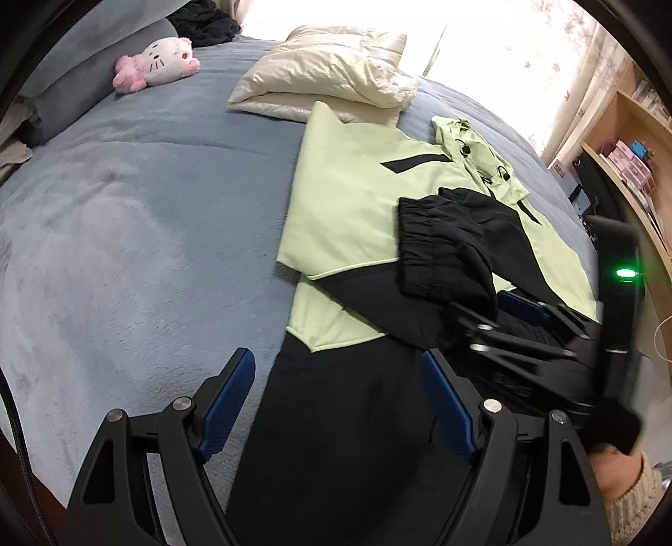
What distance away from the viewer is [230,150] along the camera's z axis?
27.0 cm

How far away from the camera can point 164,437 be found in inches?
2.06

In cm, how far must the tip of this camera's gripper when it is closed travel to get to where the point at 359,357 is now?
4.0

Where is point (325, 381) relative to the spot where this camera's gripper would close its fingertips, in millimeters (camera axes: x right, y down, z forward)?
(-5, 24, 19)

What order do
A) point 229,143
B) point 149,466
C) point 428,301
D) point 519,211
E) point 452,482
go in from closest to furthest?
1. point 149,466
2. point 452,482
3. point 428,301
4. point 229,143
5. point 519,211

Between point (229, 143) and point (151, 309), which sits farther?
point (229, 143)

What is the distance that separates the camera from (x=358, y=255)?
0.632 ft

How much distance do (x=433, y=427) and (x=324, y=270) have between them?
0.135 m

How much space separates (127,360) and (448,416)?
183mm

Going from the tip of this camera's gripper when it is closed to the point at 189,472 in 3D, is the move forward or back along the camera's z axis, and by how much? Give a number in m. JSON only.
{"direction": "back", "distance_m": 0.087}

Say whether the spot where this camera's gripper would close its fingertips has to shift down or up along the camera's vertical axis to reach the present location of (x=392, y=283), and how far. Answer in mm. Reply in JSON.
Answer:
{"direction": "up", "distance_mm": 36}

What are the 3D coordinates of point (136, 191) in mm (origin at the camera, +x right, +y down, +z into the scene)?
(-210, -99, 201)

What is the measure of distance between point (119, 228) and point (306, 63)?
329 mm

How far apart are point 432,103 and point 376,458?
0.810 m

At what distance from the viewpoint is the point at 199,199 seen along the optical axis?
0.216 m

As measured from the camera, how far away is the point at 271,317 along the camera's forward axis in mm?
174

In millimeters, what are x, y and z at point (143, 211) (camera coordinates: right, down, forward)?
(-184, -71, 191)

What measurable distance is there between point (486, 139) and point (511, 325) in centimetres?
61.9

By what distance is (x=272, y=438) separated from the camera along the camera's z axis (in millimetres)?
122

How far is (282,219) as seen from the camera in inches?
8.90

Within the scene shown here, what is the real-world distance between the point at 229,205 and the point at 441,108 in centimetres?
69.9

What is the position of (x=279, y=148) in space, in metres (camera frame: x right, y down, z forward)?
(-0.071, -0.176, 0.296)

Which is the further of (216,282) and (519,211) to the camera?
(519,211)

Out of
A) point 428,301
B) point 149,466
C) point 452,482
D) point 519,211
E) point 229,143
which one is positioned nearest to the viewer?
point 149,466

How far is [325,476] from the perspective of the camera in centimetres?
11.5

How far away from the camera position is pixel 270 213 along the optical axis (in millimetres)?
227

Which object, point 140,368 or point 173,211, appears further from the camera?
point 173,211
